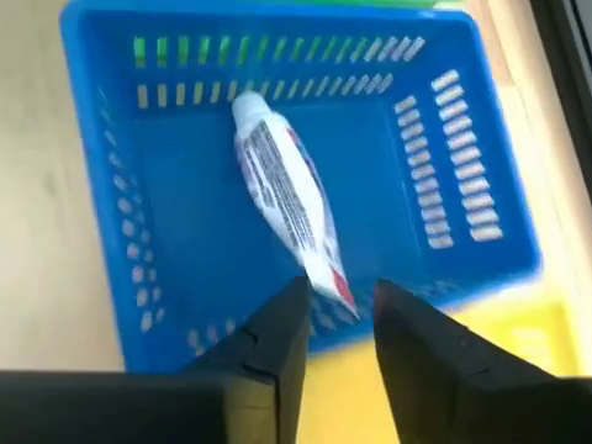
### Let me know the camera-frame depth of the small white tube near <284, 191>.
14.7 cm

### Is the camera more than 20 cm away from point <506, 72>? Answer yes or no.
yes

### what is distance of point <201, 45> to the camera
13.8 cm

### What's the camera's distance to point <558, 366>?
22.4 cm

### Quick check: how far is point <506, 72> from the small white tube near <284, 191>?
19.1 cm

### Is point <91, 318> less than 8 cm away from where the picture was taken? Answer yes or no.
no

